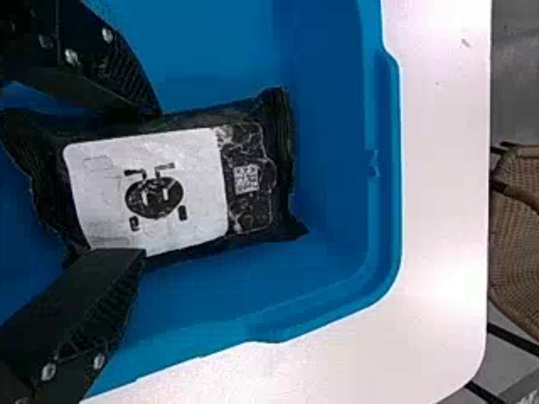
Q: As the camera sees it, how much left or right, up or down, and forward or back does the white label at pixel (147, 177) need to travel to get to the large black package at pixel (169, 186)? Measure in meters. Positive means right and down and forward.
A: +0.008, +0.004, +0.006
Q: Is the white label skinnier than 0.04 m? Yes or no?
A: No
